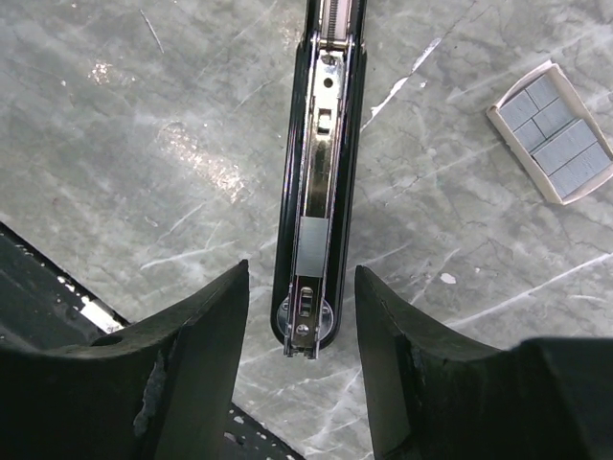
Prompt: Could you estimate how far the spot at pixel x=125, y=240 is from the camera, in m? Round it. Use a full sentence.
Response: The spot at pixel x=125, y=240 is at a depth of 0.20 m.

Prompt: What is the direct line distance between the spot at pixel x=238, y=292 and the spot at pixel x=412, y=217, in m? Round it. Use a full sentence.
Response: The distance from the spot at pixel x=238, y=292 to the spot at pixel x=412, y=217 is 0.10 m.

Prompt: How far from the camera would you say the spot at pixel x=568, y=252 is, in m? Round it. Use a full sentence.
Response: As far as I can tell, the spot at pixel x=568, y=252 is 0.19 m from the camera.

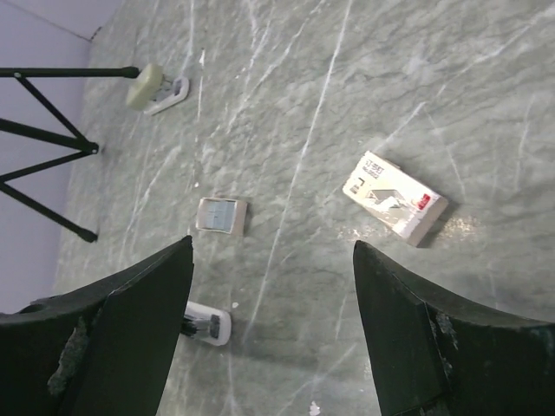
Prompt: Could you estimate how far the spot at pixel x=145, y=279 is from the camera, in m? Round it. Use a full sentence.
Response: The spot at pixel x=145, y=279 is at a depth of 0.10 m.

Prompt: What is the direct line distance between the spot at pixel x=460, y=385 and the spot at pixel x=105, y=375, in m? Round it. Use a full sentence.
Response: The distance from the spot at pixel x=460, y=385 to the spot at pixel x=105, y=375 is 0.08 m.

Prompt: How far from the camera would you say the spot at pixel x=460, y=385 is, in m? Round it. Use a full sentence.
Response: As far as I can tell, the spot at pixel x=460, y=385 is 0.06 m from the camera.

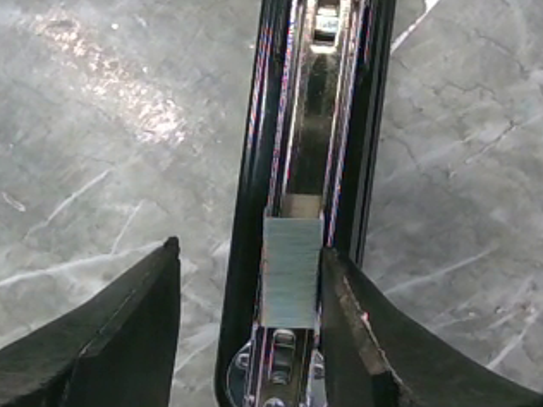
Prompt: Could you estimate how far the spot at pixel x=530, y=212 is from the camera, in m? Round it. Use a full sentence.
Response: The spot at pixel x=530, y=212 is at a depth of 0.18 m.

Prompt: What is the direct line distance between the spot at pixel x=530, y=212 and the spot at pixel x=524, y=107, in m? Round it. Use a full sentence.
Response: The distance from the spot at pixel x=530, y=212 to the spot at pixel x=524, y=107 is 0.03 m.

Prompt: How far from the camera would you say the spot at pixel x=356, y=342 is, in m? Round it. Use a full sentence.
Response: As far as I can tell, the spot at pixel x=356, y=342 is 0.09 m from the camera.

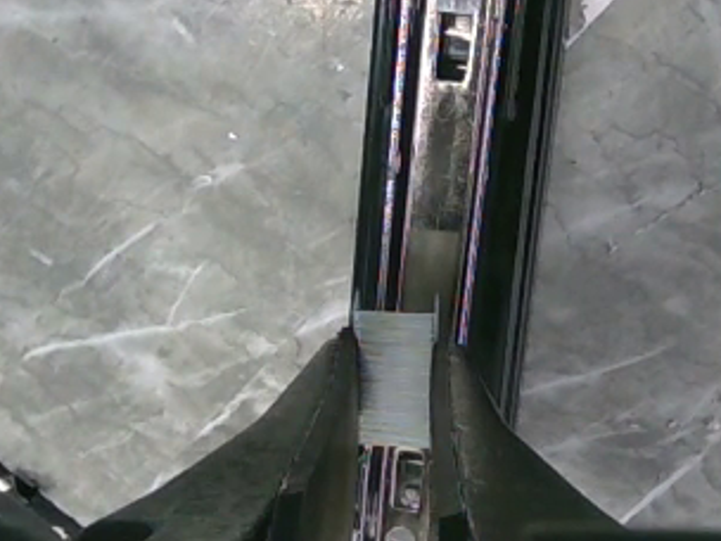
Prompt: Could you estimate how far the spot at pixel x=69, y=518 is from the camera, in m? Round it. Use a full sentence.
Response: The spot at pixel x=69, y=518 is at a depth of 0.23 m.

Prompt: What is the direct line distance between the spot at pixel x=589, y=300 and the spot at pixel x=368, y=88, in m? Round it. Use a full sentence.
Response: The distance from the spot at pixel x=589, y=300 to the spot at pixel x=368, y=88 is 0.06 m.

Prompt: How far from the camera would you say the spot at pixel x=285, y=461 is, in m? Round it. Use a full sentence.
Response: As far as I can tell, the spot at pixel x=285, y=461 is 0.09 m from the camera.

